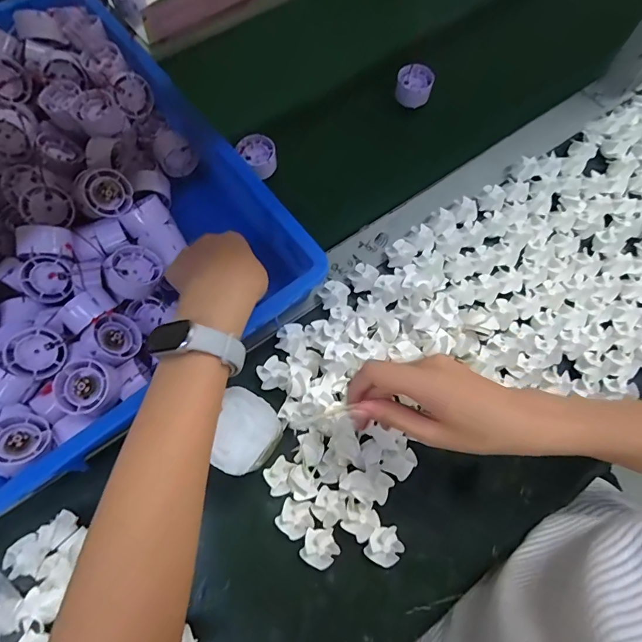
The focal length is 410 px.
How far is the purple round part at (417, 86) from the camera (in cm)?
53.9
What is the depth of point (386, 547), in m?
0.361
